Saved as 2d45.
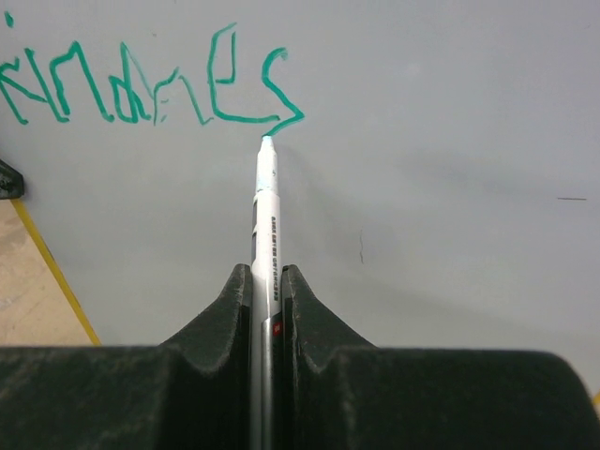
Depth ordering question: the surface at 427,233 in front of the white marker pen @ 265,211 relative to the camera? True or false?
false

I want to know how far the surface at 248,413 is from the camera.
approx. 3.8 inches

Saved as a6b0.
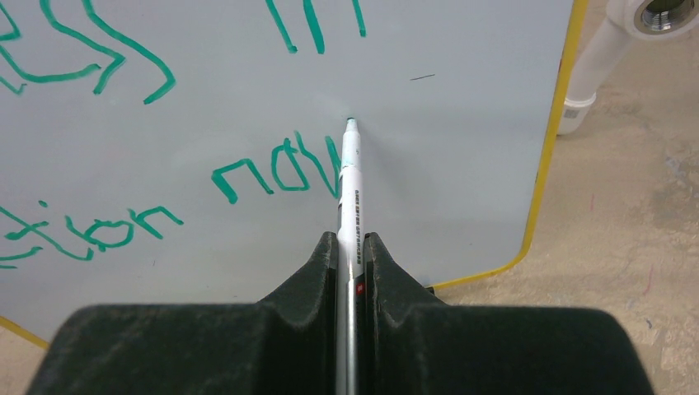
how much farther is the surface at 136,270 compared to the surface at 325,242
approx. 3.0 inches

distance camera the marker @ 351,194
approx. 5.5 inches

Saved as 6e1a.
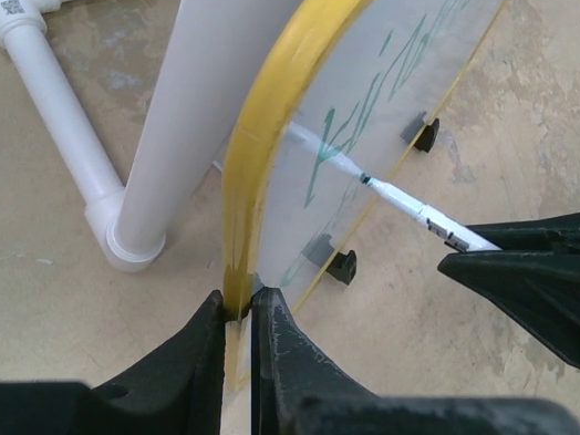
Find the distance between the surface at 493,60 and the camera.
approx. 19.7 inches

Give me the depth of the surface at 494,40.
approx. 20.1 inches

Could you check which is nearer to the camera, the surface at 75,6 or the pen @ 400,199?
the pen @ 400,199

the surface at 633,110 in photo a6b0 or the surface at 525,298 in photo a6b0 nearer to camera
the surface at 525,298 in photo a6b0

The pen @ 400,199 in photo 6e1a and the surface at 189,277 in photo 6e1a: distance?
approx. 6.4 inches

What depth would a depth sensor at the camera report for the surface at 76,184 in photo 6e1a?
approx. 11.2 inches

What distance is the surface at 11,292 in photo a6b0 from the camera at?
approx. 8.4 inches

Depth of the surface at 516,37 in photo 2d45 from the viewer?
approx. 5.7 inches

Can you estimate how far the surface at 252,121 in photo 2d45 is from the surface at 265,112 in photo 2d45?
approx. 0.3 inches

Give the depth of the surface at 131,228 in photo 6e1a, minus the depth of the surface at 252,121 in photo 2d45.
2.8 inches

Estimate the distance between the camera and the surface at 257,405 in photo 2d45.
approx. 3.8 inches

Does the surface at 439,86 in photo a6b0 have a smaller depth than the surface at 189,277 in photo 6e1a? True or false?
true

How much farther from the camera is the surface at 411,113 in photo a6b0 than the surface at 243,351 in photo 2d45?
2.7 inches

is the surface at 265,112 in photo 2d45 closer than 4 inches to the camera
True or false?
false

